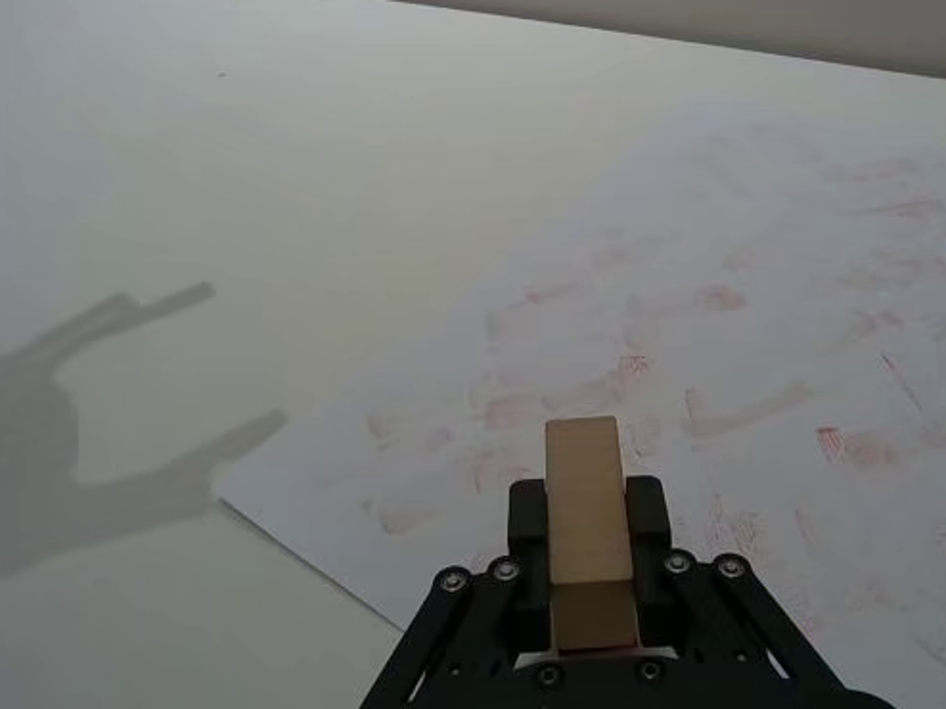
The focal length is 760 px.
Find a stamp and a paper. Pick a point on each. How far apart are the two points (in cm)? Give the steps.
Stamp: pixel (588, 522), depth ≈ 16.3 cm
Paper: pixel (818, 332), depth ≈ 25.3 cm
Offset across the image ≈ 8.9 cm
Depth offset = 25.3 - 16.3 = 9.0 cm
Distance = √(offset across the image² + depth offset²) = √(8.9² + 9.0²) = 12.7 cm
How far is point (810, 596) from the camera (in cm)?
18.4
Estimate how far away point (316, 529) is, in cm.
20.5
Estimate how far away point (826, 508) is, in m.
0.202
